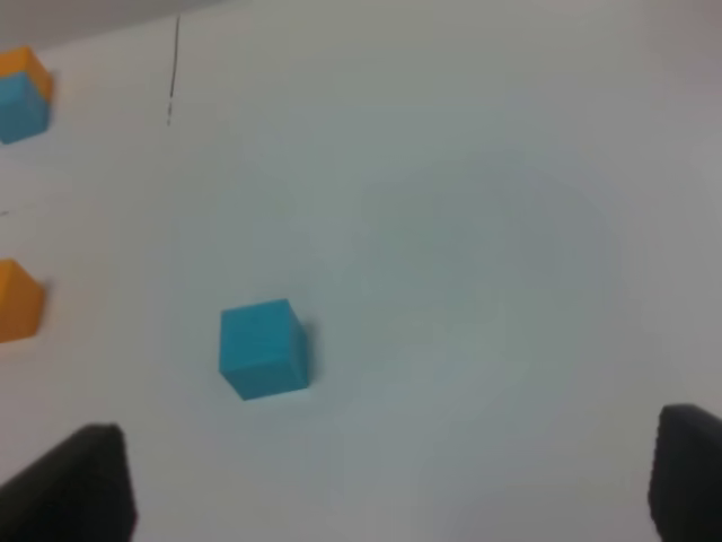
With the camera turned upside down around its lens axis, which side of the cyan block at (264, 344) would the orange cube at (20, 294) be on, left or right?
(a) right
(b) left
(a) right
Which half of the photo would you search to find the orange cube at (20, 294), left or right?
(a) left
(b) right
(a) left
